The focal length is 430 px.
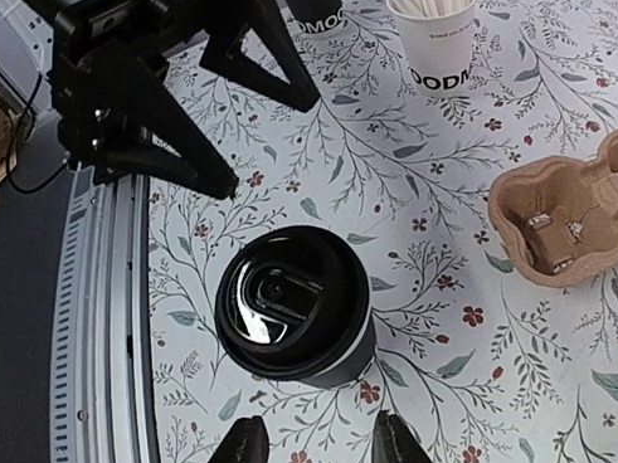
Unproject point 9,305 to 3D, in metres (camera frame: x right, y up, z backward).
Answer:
(-0.394, -0.101, -0.466)

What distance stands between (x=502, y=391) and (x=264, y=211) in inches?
10.53

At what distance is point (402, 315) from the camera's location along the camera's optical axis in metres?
0.323

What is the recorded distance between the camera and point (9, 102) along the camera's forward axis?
2.177ft

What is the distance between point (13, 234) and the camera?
54.2 cm

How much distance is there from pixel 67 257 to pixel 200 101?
271mm

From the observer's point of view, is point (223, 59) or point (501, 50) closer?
point (223, 59)

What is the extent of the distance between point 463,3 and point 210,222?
329 millimetres

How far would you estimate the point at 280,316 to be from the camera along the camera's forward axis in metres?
0.210

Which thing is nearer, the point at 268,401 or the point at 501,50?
the point at 268,401

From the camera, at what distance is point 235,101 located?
528 mm

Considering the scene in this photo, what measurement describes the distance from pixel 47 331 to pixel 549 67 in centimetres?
64.5

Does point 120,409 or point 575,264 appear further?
point 120,409

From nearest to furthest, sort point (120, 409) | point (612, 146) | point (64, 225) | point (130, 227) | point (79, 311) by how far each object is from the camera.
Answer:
point (612, 146) < point (120, 409) < point (79, 311) < point (130, 227) < point (64, 225)

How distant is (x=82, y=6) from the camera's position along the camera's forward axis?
141 mm

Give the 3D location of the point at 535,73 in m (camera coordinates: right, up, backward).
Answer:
(0.251, 0.173, -0.407)

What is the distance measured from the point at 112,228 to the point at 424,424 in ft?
1.309

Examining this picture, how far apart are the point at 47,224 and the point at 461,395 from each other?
546 mm

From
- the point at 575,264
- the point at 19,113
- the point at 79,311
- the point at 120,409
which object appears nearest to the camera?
the point at 575,264

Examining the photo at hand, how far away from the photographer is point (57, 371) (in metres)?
0.388

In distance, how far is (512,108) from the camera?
0.392 m

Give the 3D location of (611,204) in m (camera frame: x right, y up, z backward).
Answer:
(0.226, 0.018, -0.267)

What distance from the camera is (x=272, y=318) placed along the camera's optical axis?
0.212 m
